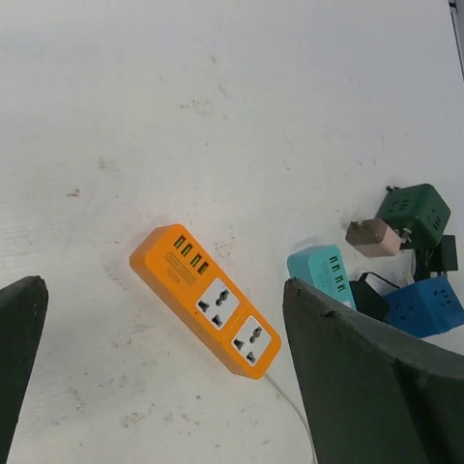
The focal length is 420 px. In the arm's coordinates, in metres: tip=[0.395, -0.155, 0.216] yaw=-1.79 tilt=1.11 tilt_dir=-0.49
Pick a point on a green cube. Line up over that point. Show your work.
Green cube: pixel (414, 212)
Where the gripper would land: (46, 293)
Error right in the picture ≈ 0.395 m
Error up in the picture ≈ 0.099 m
Picture right, in the arm's axes = (cos(yaw), sin(yaw)) = (cos(-1.79), sin(-1.79)) = (-0.217, -0.976)
Picture up, in the arm's axes = (-sin(yaw), cos(yaw)) = (0.976, -0.217)
Move = error right × picture right + error up × picture up = 0.395 × (-0.217, -0.976) + 0.099 × (0.976, -0.217) = (0.011, -0.407) m
New position = tip + move = (0.395, -0.155) + (0.011, -0.407) = (0.406, -0.562) m
Length of the move = √(0.011² + (-0.407)²) = 0.407 m
Lined up before the move (within 0.02 m)? 0.407 ≥ 0.02, so no
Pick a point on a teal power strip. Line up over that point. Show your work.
Teal power strip: pixel (314, 263)
Where the gripper would land: (46, 293)
Error right in the picture ≈ 0.256 m
Error up in the picture ≈ 0.036 m
Picture right, in the arm's axes = (cos(yaw), sin(yaw)) = (cos(-1.79), sin(-1.79)) = (-0.217, -0.976)
Picture up, in the arm's axes = (-sin(yaw), cos(yaw)) = (0.976, -0.217)
Move = error right × picture right + error up × picture up = 0.256 × (-0.217, -0.976) + 0.036 × (0.976, -0.217) = (-0.020, -0.258) m
New position = tip + move = (0.395, -0.155) + (-0.020, -0.258) = (0.375, -0.413) m
Length of the move = √((-0.020)² + (-0.258)²) = 0.259 m
Lined up before the move (within 0.02 m)? 0.259 ≥ 0.02, so no
